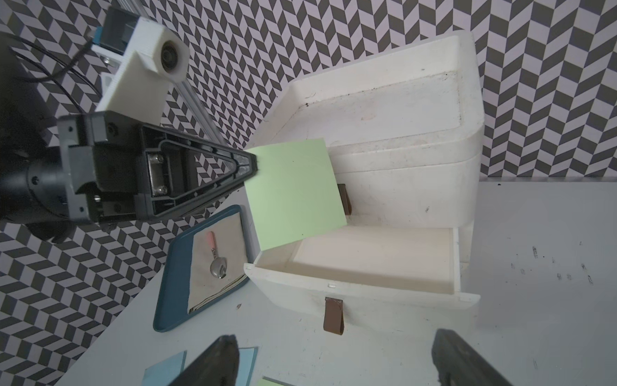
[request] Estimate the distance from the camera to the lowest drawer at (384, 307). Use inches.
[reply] 8.4
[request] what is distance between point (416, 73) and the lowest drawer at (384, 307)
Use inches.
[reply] 11.0
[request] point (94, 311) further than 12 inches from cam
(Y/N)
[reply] Y
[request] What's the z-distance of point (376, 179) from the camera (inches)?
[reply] 8.8
